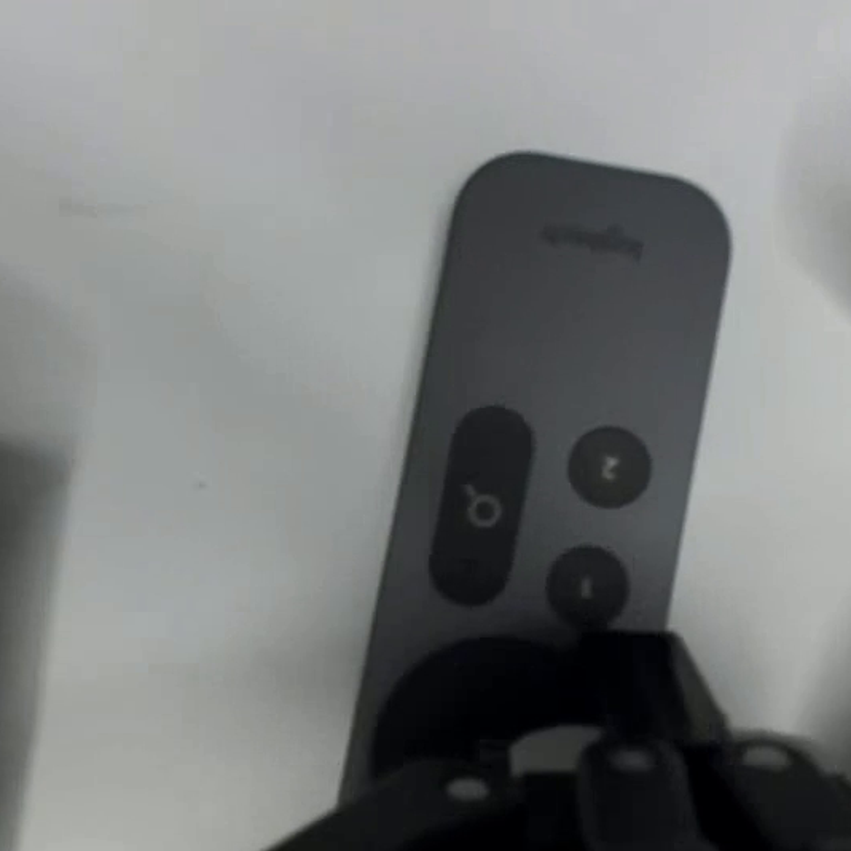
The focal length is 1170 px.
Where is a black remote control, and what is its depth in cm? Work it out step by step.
Pixel: (576, 316)
Edges: (405, 465), (682, 518)
Span in the image = sqrt((682 - 405)^2 + (518 - 465)^2) = 282 px
True span ≈ 4.6 cm
Distance from the camera = focal length * true span / span in the image = 1170 * 4.6 / 282 = 19.1 cm
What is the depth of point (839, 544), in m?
0.193
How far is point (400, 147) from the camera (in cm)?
19.8
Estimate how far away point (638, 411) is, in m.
0.189
